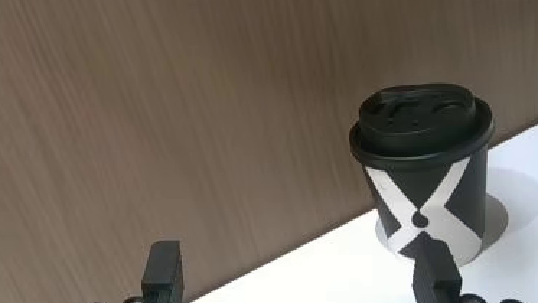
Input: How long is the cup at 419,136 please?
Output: It's about 11.5 cm long.
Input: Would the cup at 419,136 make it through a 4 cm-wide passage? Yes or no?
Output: no
